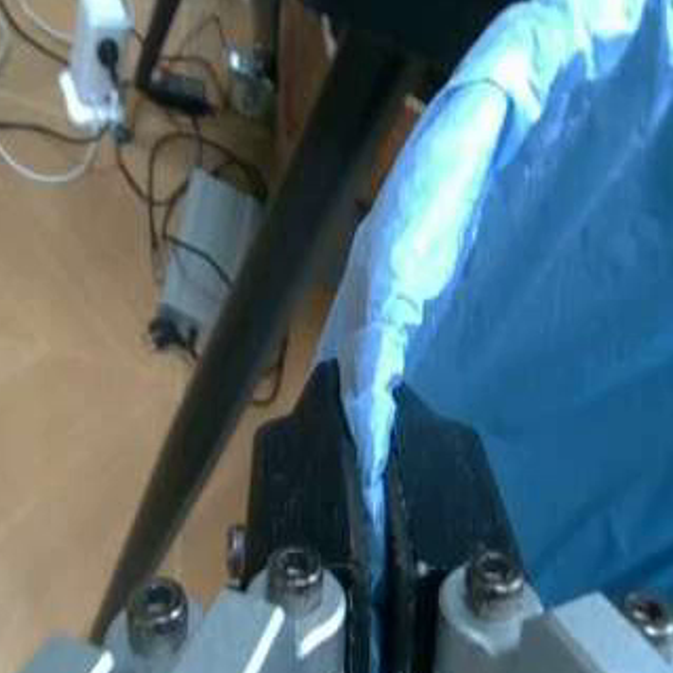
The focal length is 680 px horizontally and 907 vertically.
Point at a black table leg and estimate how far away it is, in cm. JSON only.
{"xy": [368, 79], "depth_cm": 37.3}
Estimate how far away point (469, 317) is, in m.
0.195
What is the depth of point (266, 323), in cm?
48.0
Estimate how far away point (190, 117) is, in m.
1.335
